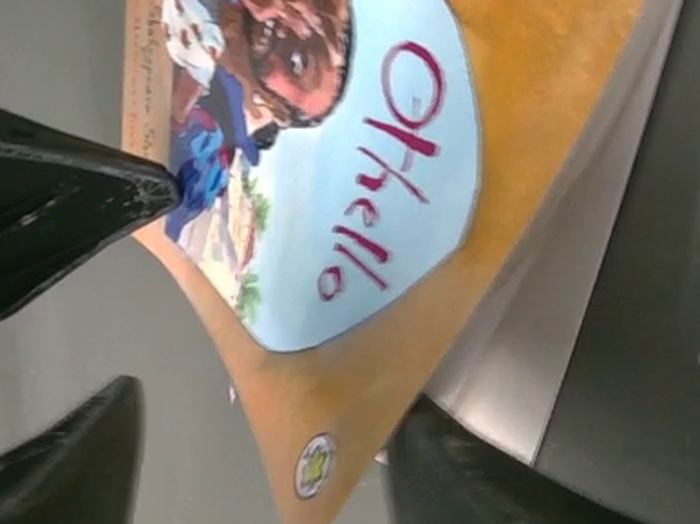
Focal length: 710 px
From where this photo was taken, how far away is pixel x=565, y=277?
~5.0 inches
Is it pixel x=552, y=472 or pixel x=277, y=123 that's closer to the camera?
Pixel x=552, y=472
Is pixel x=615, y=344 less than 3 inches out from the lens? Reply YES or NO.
NO
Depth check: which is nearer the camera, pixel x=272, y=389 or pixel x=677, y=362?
Pixel x=677, y=362
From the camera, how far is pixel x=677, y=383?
~4.6 inches
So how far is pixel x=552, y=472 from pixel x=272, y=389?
~3.0 inches
